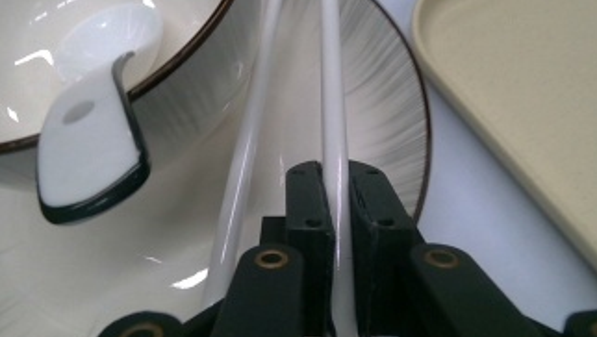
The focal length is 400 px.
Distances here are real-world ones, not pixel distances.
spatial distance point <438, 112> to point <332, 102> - 7 centimetres
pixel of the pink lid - no pink lid visible
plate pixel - <386, 99>
